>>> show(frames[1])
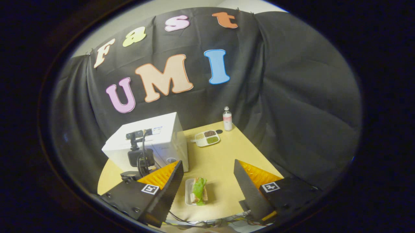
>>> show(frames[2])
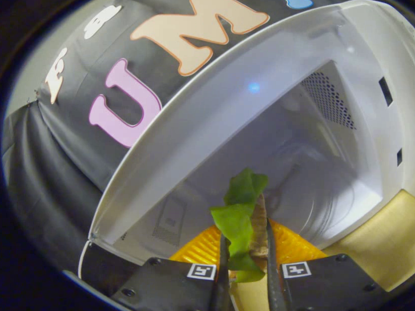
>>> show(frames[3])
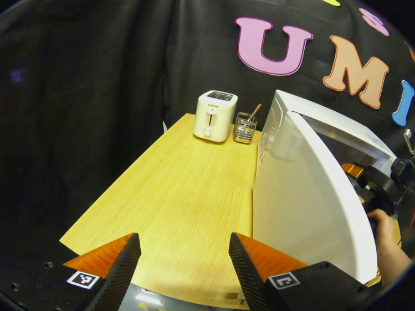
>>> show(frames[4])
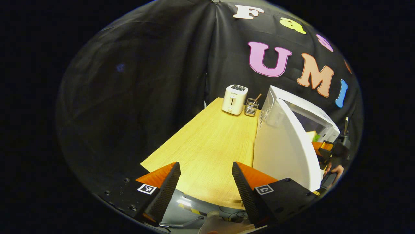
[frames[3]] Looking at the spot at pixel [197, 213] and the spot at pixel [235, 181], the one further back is the spot at pixel [235, 181].
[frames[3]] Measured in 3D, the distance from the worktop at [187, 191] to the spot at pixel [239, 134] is 14.3 inches.
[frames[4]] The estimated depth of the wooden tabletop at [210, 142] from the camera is 16.1 inches.
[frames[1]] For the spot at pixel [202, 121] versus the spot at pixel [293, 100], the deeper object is the spot at pixel [202, 121].
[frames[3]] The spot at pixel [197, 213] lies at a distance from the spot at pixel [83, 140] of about 16.3 inches.
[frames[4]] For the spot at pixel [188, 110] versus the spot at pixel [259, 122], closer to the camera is the spot at pixel [259, 122].
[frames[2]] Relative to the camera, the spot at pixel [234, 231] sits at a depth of 3.7 inches.
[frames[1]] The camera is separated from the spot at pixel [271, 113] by 31.2 inches.
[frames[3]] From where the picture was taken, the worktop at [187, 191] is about 16.1 inches away.
